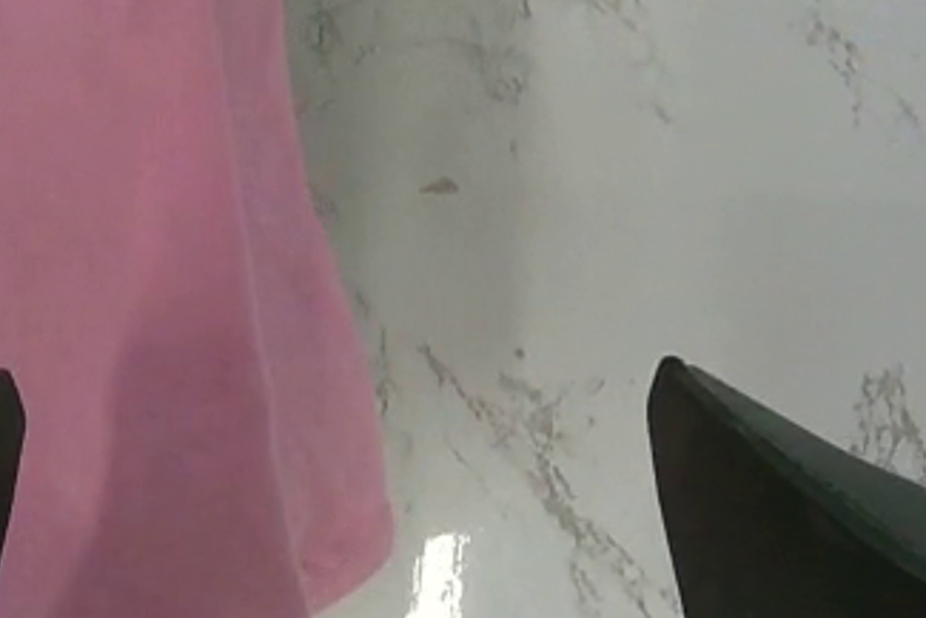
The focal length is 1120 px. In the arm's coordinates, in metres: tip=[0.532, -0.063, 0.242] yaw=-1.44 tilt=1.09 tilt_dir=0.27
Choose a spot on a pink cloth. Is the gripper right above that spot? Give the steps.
Pink cloth: pixel (15, 152)
Going straight down, the gripper lands at: (512, 444)
Offset right in the picture ~ -0.061 m
Offset up in the picture ~ 0.043 m
Picture right, in the arm's axes = (cos(yaw), sin(yaw)) = (cos(-1.44), sin(-1.44)) = (0.130, -0.991)
Picture up, in the arm's axes = (-sin(yaw), cos(yaw)) = (0.991, 0.130)
Move = offset right * picture right + offset up * picture up = -0.061 * (0.130, -0.991) + 0.043 * (0.991, 0.130) = (0.035, 0.066) m
Goal = tip + move = (0.532, -0.063) + (0.035, 0.066) = (0.567, 0.003) m
Length of the move = sqrt(0.035**2 + 0.066**2) = 0.075 m
Lined up (within 0.02 m)? 0.075 >= 0.02, so no
